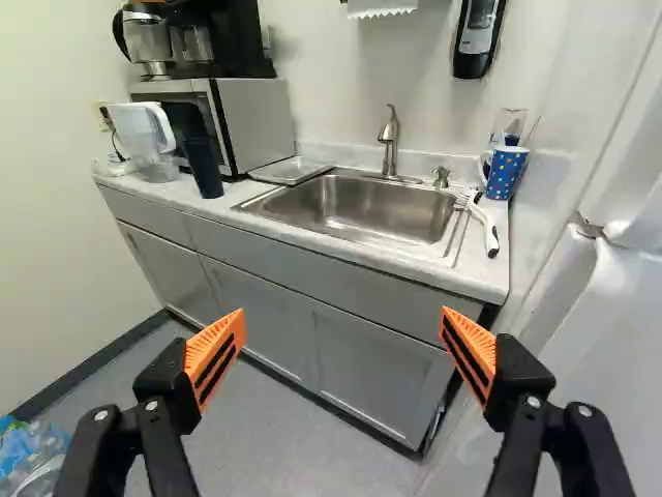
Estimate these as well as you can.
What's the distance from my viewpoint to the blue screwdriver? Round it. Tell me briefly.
I can't tell, because I don't see any blue screwdriver.
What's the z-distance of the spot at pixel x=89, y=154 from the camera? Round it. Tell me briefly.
Depth: 38 inches.
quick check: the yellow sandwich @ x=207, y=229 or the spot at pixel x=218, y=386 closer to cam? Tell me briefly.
I don't see the yellow sandwich anywhere in the frame.
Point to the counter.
x=485, y=271
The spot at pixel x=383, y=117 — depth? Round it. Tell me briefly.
I'd estimate 36 inches.
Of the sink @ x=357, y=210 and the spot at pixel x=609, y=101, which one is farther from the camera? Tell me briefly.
That would be the sink @ x=357, y=210.
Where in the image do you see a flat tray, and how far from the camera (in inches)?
x=292, y=171, 39 inches
